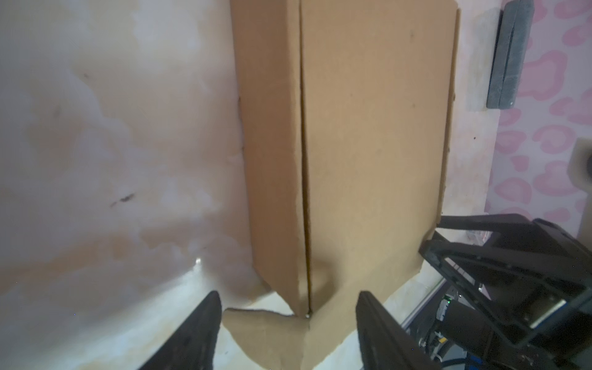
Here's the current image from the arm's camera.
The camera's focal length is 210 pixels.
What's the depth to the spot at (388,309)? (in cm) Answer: The estimated depth of the spot at (388,309) from the camera is 26.6 cm.
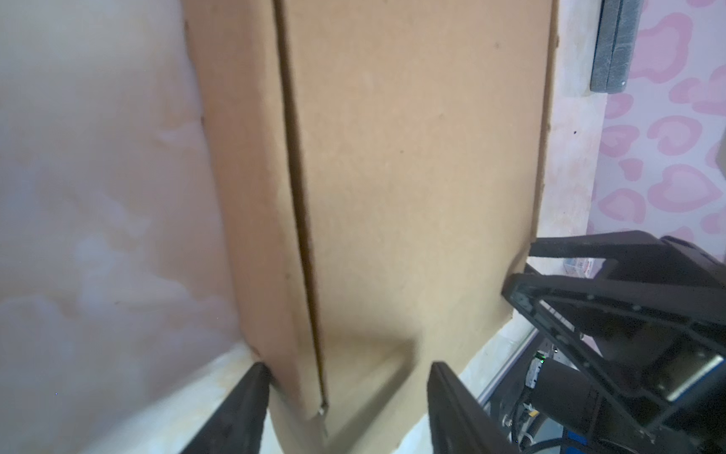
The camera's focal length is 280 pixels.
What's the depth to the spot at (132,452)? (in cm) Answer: The estimated depth of the spot at (132,452) from the camera is 9.1 cm.
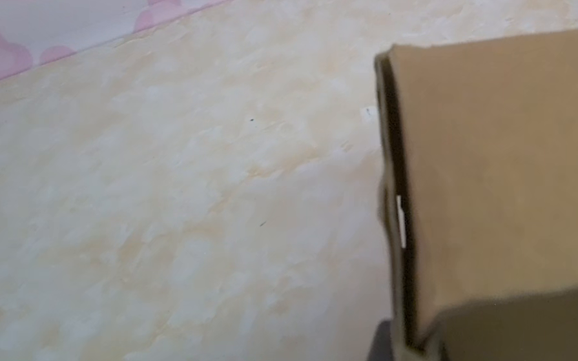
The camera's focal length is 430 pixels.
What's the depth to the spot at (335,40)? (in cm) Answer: The estimated depth of the spot at (335,40) from the camera is 36.5 cm.
